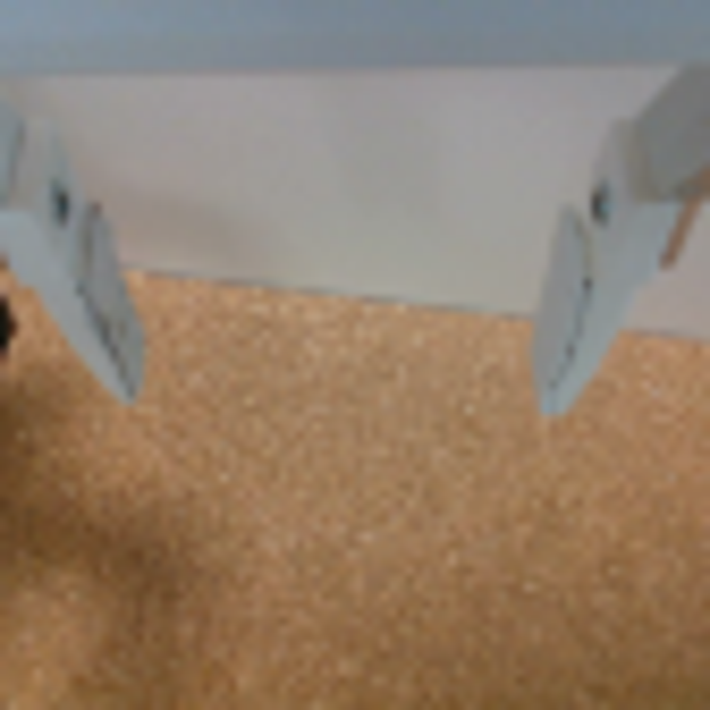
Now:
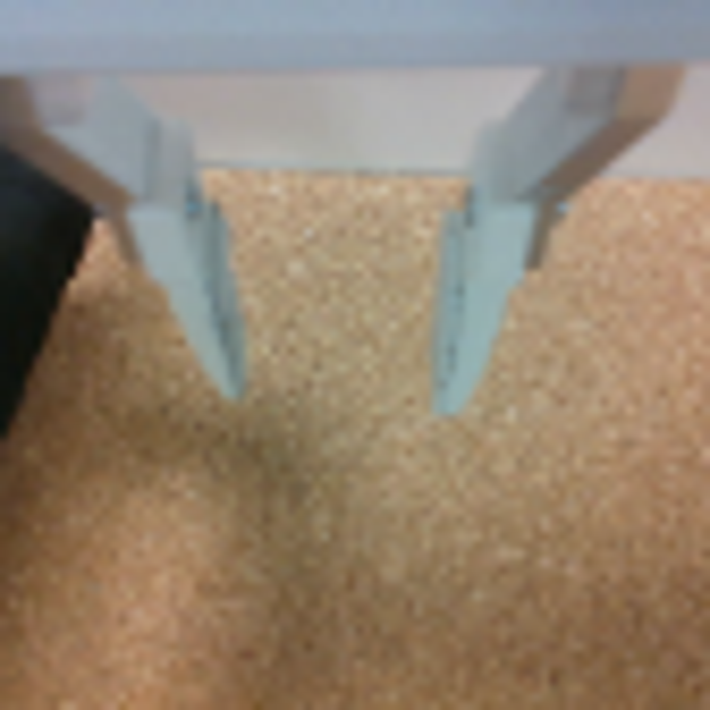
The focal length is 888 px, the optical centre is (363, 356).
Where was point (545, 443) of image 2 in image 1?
[395, 566]
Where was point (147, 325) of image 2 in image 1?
[54, 424]
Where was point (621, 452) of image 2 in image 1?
[459, 579]
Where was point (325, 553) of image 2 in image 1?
[187, 658]
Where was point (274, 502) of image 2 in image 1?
[148, 606]
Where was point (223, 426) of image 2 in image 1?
[112, 529]
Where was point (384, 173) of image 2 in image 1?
[290, 290]
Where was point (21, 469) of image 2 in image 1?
out of view
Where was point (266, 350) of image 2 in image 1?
[157, 454]
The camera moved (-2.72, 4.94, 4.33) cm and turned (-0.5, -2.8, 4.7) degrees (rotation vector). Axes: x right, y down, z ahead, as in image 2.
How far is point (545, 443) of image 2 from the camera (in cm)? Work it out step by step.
Match in image 1: (395, 566)
Lens distortion: small
Without the rotation = (395, 566) rotated by (0.5, 2.8, -4.7) degrees = (455, 553)
Parallax in y = 553 - 443 = 110 px
Pixels from centre = 553 - 356 = 197 px
Depth = (focal length * move down - pixels from centre * move ahead) / parallax = (888 * 4.94 - 197 * 4.33) / 110 = (4386.72 - 853.01) / 110 = 3533.71 / 110 = 32.1 cm
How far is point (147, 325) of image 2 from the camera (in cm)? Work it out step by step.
Match in image 1: (54, 424)
Lens distortion: small
Without the rotation = (54, 424) rotated by (0.5, 2.8, -4.7) degrees = (108, 438)
Parallax in y = 438 - 325 = 113 px
Pixels from centre = 438 - 356 = 82 px
Depth = (focal length * move down - pixels from centre * move ahead) / parallax = (888 * 4.94 - 82 * 4.33) / 113 = (4386.72 - 355.06) / 113 = 4031.66 / 113 = 35.7 cm
